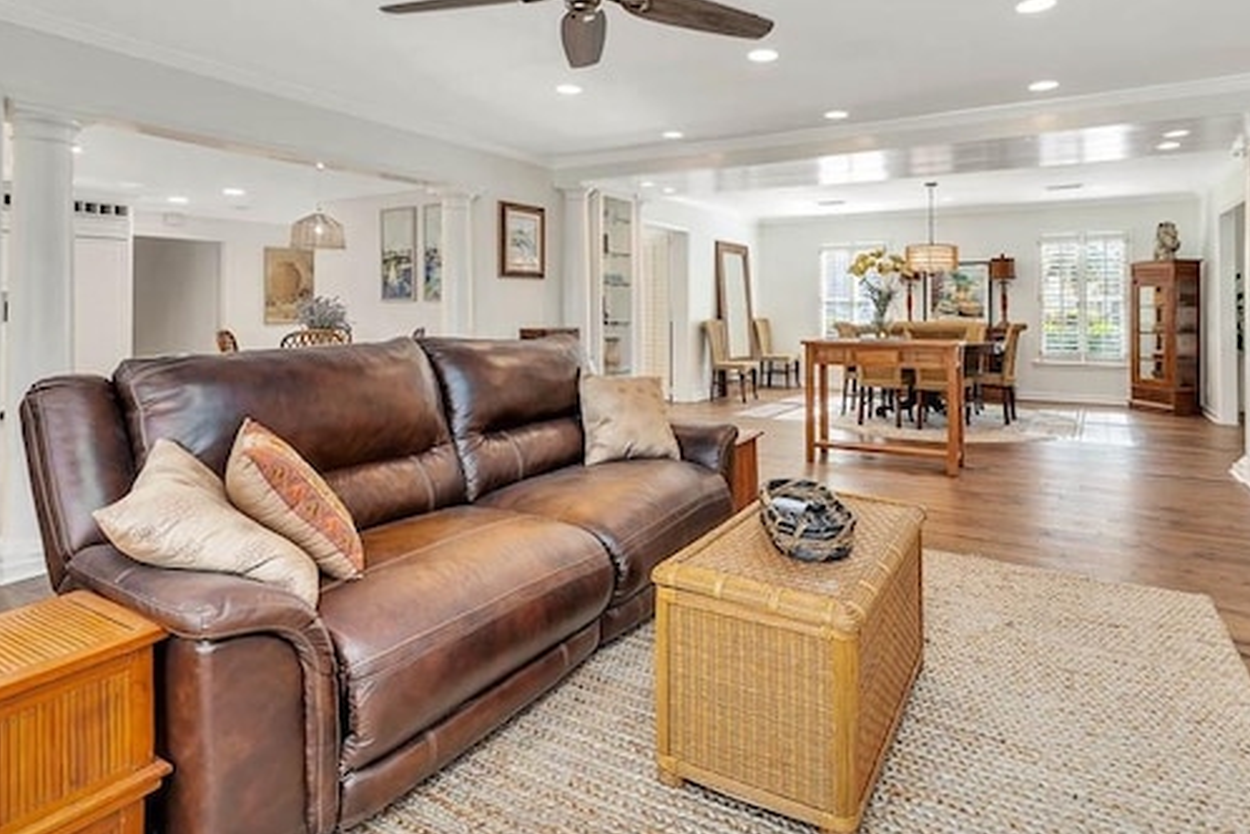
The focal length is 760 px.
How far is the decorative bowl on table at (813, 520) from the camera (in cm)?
191.7
